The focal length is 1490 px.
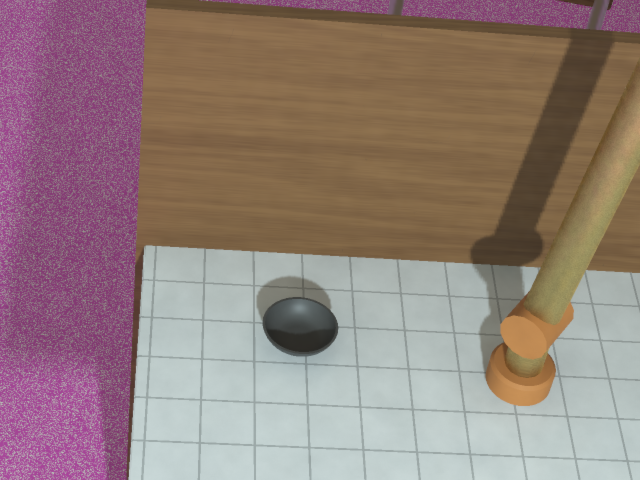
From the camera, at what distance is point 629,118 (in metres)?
1.394

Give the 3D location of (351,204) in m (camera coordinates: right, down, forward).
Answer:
(0.038, -0.042, 1.770)

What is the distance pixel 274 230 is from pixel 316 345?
6.42 inches

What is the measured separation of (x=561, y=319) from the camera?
1.630 metres

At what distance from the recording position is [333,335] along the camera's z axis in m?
1.709

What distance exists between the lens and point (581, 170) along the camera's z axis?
174.5 centimetres

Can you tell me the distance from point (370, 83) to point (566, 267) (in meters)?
0.300

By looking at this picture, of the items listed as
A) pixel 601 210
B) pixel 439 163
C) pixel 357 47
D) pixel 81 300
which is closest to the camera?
pixel 601 210

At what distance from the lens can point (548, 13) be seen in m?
3.793

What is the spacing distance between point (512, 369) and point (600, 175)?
0.314 m

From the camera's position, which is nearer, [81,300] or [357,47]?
[357,47]

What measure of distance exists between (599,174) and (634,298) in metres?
0.427

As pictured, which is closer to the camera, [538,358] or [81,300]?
[538,358]

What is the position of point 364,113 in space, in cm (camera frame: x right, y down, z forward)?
(5.0, -14.2, 167.1)

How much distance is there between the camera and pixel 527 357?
1639mm

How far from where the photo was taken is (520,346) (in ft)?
5.367

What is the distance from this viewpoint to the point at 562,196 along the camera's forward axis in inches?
69.81
